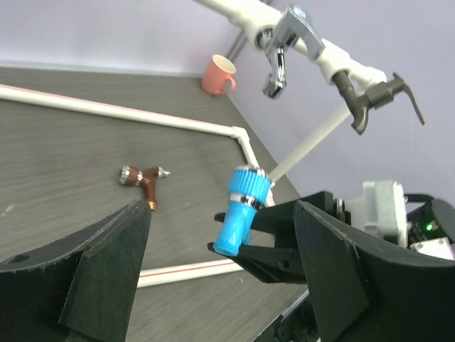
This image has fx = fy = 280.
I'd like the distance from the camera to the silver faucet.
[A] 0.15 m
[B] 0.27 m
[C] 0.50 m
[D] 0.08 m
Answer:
B
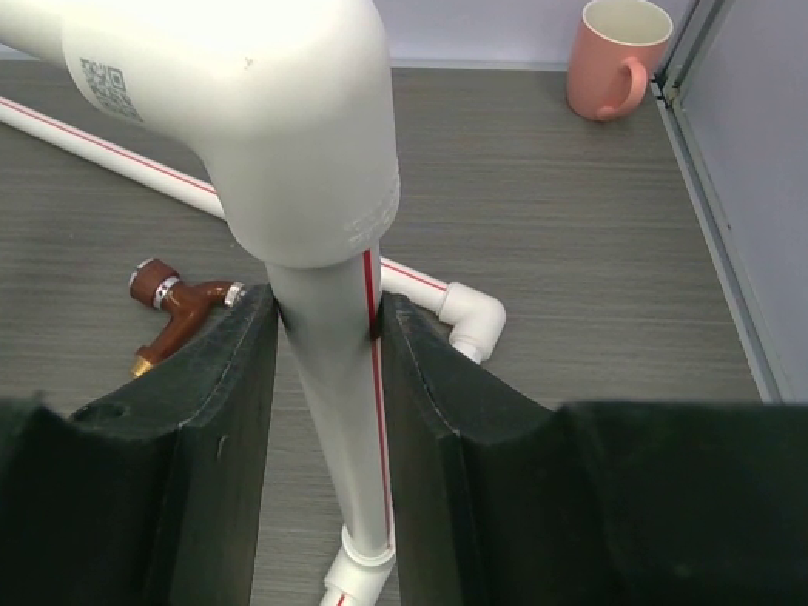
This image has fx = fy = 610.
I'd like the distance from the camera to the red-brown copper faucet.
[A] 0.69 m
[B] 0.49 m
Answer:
B
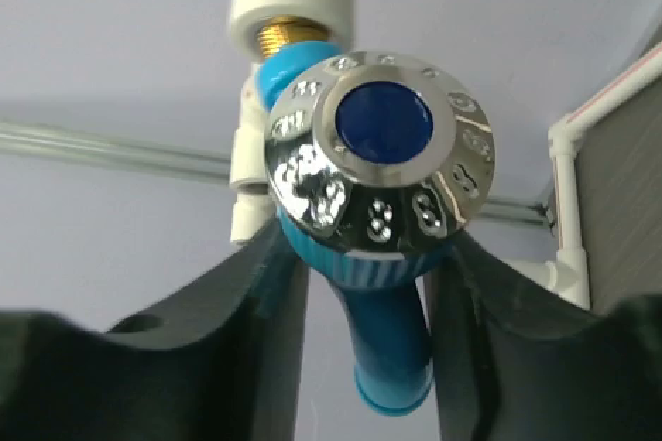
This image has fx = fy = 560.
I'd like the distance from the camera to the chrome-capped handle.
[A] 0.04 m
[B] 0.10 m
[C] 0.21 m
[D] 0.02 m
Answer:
B
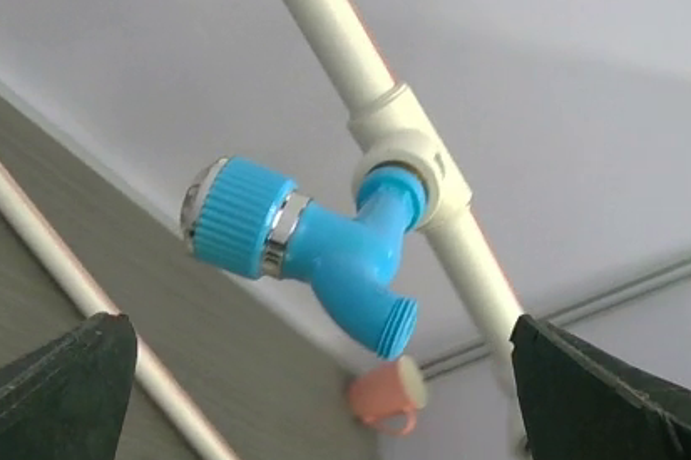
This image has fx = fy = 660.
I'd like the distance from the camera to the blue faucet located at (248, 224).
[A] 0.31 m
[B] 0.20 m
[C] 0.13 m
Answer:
B
